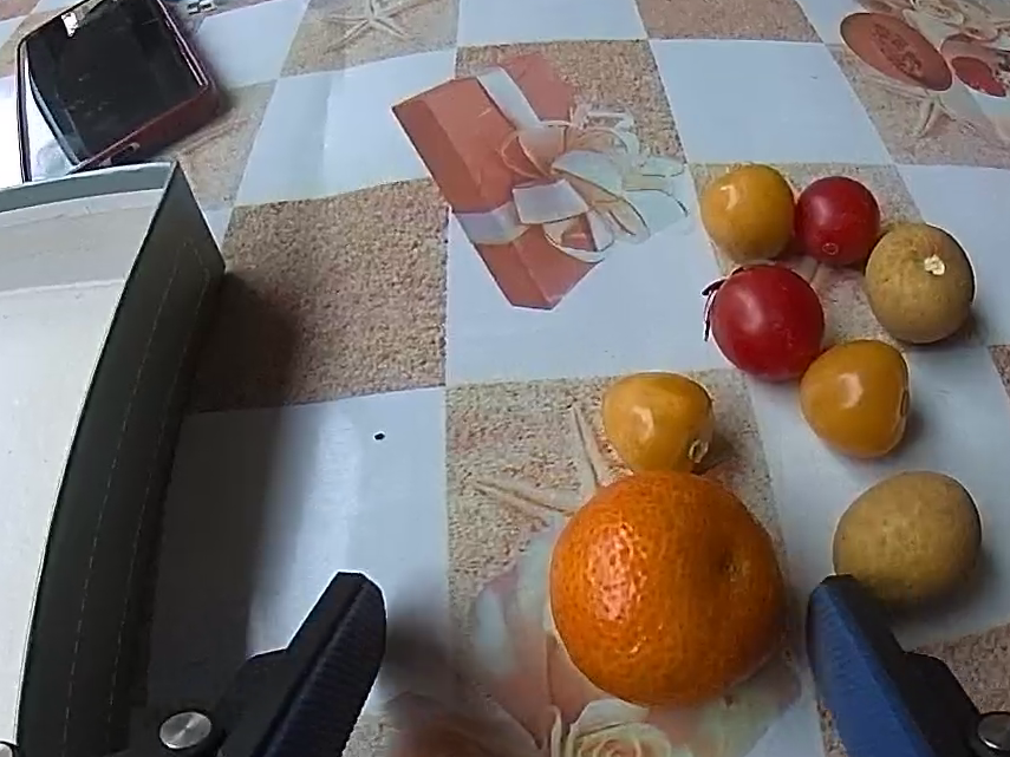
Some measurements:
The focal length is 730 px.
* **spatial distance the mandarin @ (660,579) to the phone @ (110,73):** 0.27 meters
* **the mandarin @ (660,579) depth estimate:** 0.10 meters
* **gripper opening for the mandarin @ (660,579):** 0.03 meters
